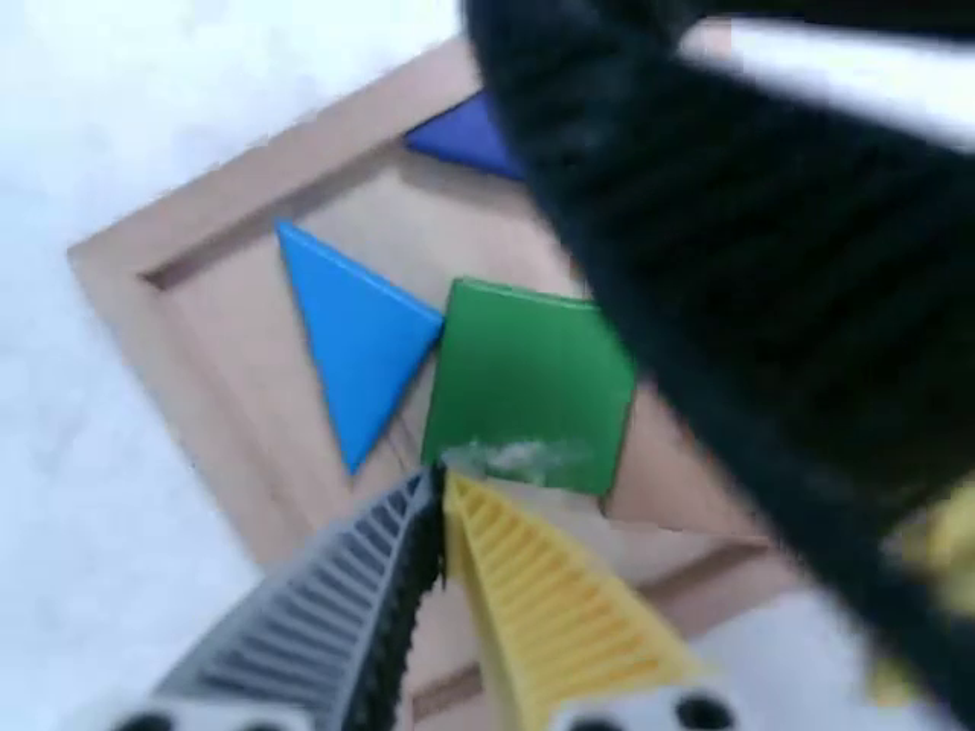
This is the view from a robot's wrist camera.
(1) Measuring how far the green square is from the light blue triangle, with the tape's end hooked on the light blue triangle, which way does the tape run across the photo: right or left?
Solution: right
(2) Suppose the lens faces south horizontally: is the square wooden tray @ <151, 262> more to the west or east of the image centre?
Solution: east
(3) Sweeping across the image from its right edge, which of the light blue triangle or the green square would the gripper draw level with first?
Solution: the green square
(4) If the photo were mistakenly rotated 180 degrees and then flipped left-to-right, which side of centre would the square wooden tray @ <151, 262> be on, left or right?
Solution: left
